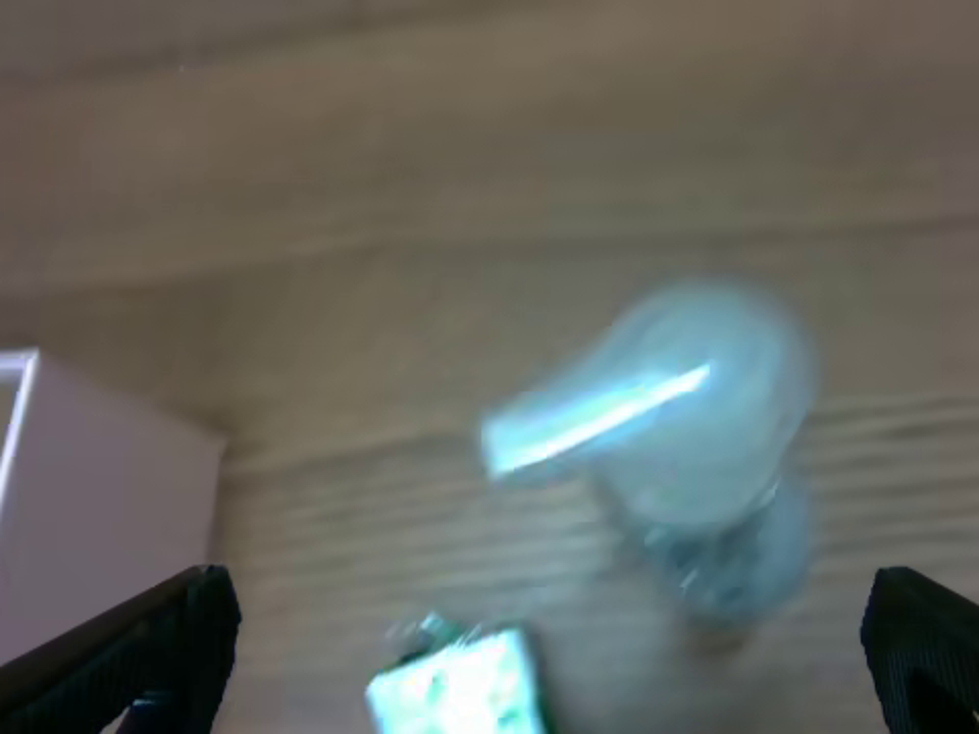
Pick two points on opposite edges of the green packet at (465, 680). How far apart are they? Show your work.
Actual size ≈ 5.8 cm
Opposite edges: (372, 680), (537, 680)
Apparent size = 537 - 372 = 165 px
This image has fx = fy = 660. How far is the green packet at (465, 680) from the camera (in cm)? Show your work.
Depth = focal length · actual size / apparent size = 660 · 5.8 / 165 = 23.2 cm
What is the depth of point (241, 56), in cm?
39.3
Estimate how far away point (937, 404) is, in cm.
25.9
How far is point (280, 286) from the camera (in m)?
0.328
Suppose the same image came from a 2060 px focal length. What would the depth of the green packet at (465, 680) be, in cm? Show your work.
Depth = focal length · actual size / apparent size = 2060 · 5.8 / 165 = 72.4 cm
